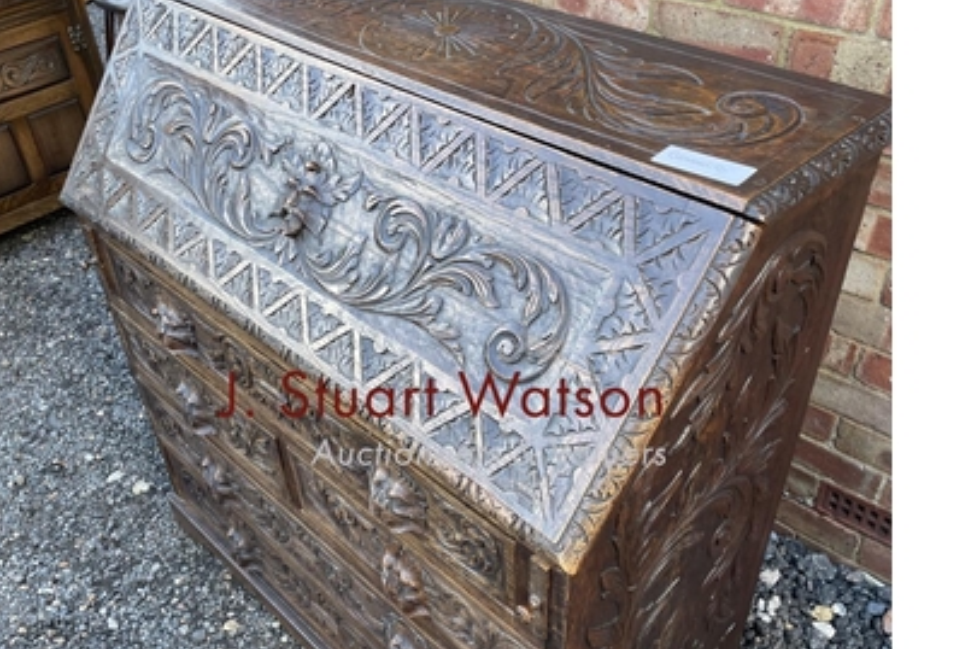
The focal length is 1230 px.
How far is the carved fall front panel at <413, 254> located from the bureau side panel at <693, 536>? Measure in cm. 52
